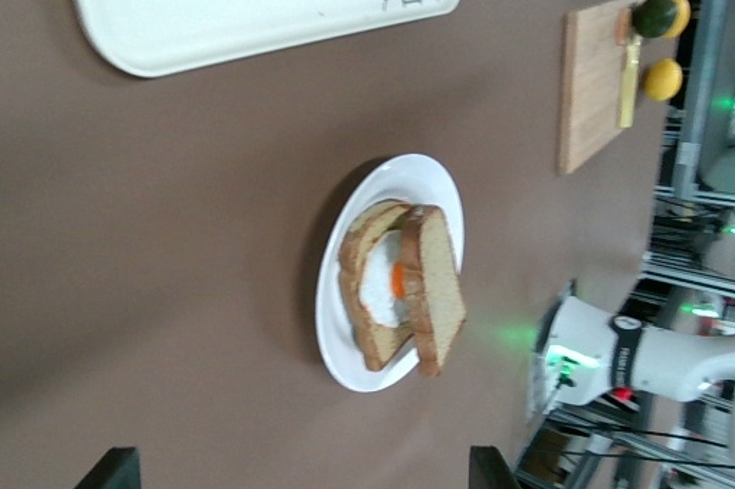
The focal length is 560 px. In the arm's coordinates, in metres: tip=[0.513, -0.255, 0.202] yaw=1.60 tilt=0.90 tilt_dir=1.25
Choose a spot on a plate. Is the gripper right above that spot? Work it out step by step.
Plate: at (363, 374)
Going straight down, the gripper lands at: (19, 281)
Error right in the image ≈ 0.253 m
Error up in the image ≈ -0.176 m
Image right, in the arm's axes = (cos(yaw), sin(yaw)) = (cos(1.60), sin(1.60)) = (-0.029, 1.000)
Image up, in the arm's axes = (-sin(yaw), cos(yaw)) = (-1.000, -0.029)
Move = error right × image right + error up × image up = 0.253 × (-0.029, 1.000) + (-0.176) × (-1.000, -0.029) = (0.169, 0.258) m
Goal = tip + move = (0.513, -0.255) + (0.169, 0.258) = (0.682, 0.003) m
Distance to move = √(0.169² + 0.258²) = 0.308 m
Lined up (within 0.02 m)? 0.308 ≥ 0.02, so no
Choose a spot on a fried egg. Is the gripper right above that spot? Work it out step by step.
Fried egg: at (383, 288)
Going straight down, the gripper lands at: (19, 281)
Error right in the image ≈ 0.272 m
Error up in the image ≈ -0.094 m
Image right, in the arm's axes = (cos(yaw), sin(yaw)) = (cos(1.60), sin(1.60)) = (-0.029, 1.000)
Image up, in the arm's axes = (-sin(yaw), cos(yaw)) = (-1.000, -0.029)
Move = error right × image right + error up × image up = 0.272 × (-0.029, 1.000) + (-0.094) × (-1.000, -0.029) = (0.086, 0.275) m
Goal = tip + move = (0.513, -0.255) + (0.086, 0.275) = (0.599, 0.020) m
Distance to move = √(0.086² + 0.275²) = 0.288 m
Lined up (within 0.02 m)? 0.288 ≥ 0.02, so no
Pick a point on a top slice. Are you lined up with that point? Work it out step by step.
Top slice: at (430, 288)
Going straight down, the gripper lands at: (19, 281)
Error right in the image ≈ 0.299 m
Error up in the image ≈ -0.095 m
Image right, in the arm's axes = (cos(yaw), sin(yaw)) = (cos(1.60), sin(1.60)) = (-0.029, 1.000)
Image up, in the arm's axes = (-sin(yaw), cos(yaw)) = (-1.000, -0.029)
Move = error right × image right + error up × image up = 0.299 × (-0.029, 1.000) + (-0.095) × (-1.000, -0.029) = (0.086, 0.302) m
Goal = tip + move = (0.513, -0.255) + (0.086, 0.302) = (0.599, 0.047) m
Distance to move = √(0.086² + 0.302²) = 0.314 m
Lined up (within 0.02 m)? 0.314 ≥ 0.02, so no
